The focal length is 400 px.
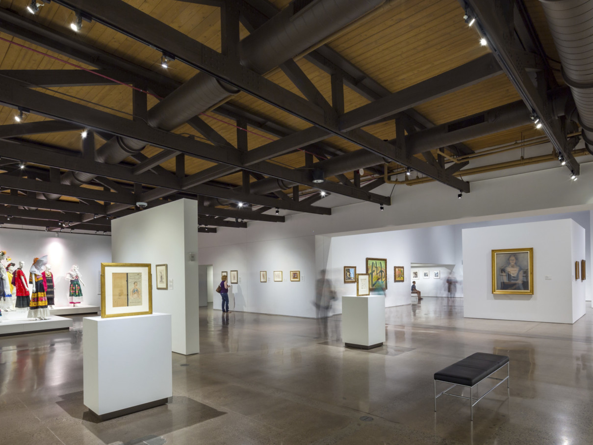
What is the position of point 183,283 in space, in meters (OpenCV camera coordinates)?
(-2.37, 1.29, 8.36)

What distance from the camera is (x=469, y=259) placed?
14.3 m

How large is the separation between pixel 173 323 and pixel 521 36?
7.89m

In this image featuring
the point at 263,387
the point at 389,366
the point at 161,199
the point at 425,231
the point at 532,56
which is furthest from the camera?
the point at 425,231

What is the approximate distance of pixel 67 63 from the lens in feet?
15.8

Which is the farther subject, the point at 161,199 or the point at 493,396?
the point at 161,199

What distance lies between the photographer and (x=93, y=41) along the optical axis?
15.1ft

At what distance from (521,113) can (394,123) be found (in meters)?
2.20

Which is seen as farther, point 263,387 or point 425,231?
point 425,231

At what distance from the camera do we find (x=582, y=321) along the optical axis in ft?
40.4

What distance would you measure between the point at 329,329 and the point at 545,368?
587 cm

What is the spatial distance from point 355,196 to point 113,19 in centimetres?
795

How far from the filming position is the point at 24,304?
42.1ft

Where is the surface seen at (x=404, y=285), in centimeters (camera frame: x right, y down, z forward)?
(525, 306, 1906)

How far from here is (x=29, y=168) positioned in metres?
9.72

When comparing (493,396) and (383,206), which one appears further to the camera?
(383,206)

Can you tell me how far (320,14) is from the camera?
311cm

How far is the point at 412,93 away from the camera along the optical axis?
4711 millimetres

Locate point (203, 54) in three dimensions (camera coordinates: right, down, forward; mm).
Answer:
(-847, -1532, 3623)

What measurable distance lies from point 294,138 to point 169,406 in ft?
13.7

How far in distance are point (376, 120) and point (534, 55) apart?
2041 millimetres

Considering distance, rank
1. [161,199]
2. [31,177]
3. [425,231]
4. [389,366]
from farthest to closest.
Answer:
1. [425,231]
2. [161,199]
3. [31,177]
4. [389,366]

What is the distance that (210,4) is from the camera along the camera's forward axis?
3.71 metres
